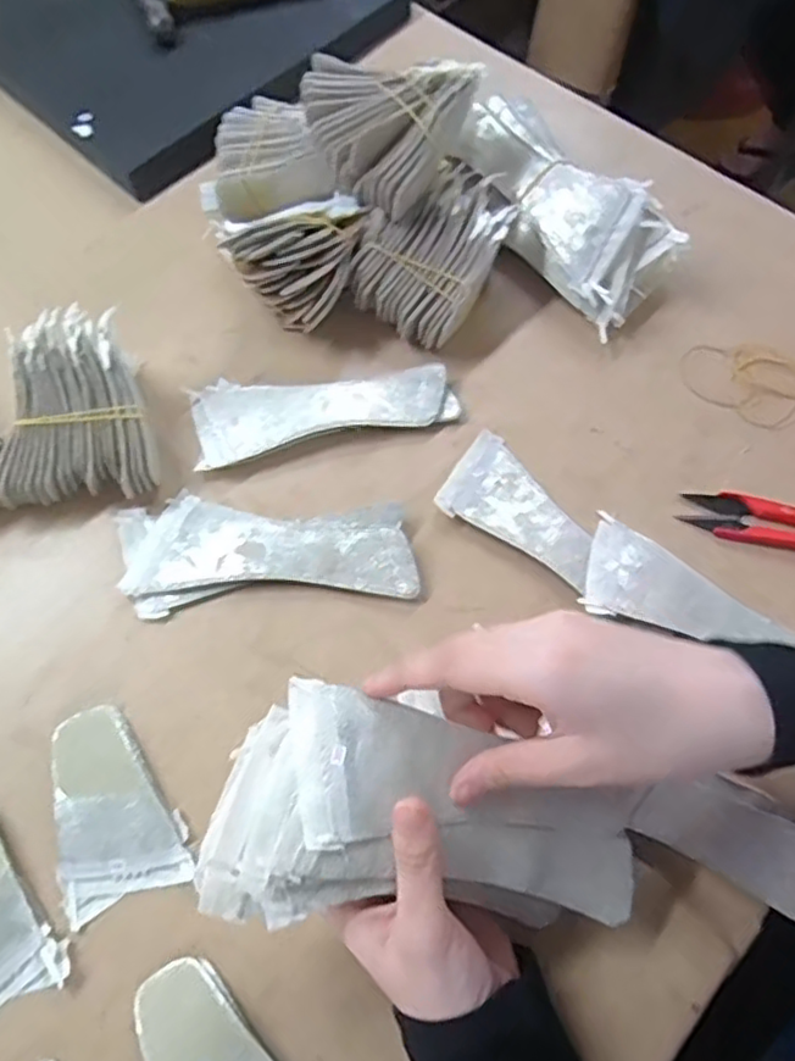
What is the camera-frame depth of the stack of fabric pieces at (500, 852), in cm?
31.8
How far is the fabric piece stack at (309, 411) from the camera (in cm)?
48.5
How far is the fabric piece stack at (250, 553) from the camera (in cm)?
44.0
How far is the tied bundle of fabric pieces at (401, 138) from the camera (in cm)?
48.6
